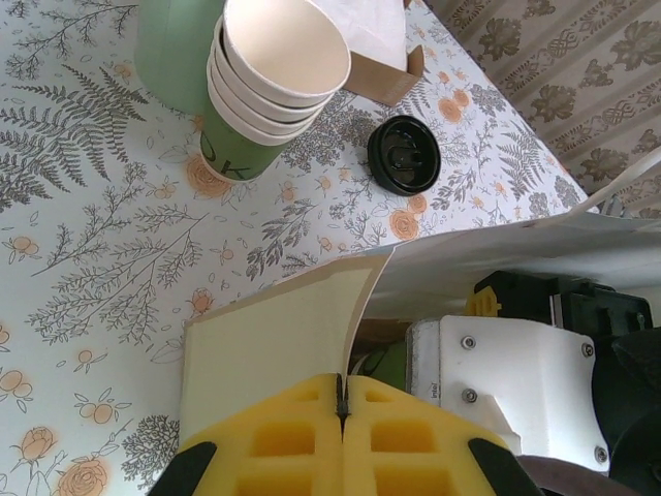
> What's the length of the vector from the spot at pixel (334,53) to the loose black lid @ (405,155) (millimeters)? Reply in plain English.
Close to 209 mm.
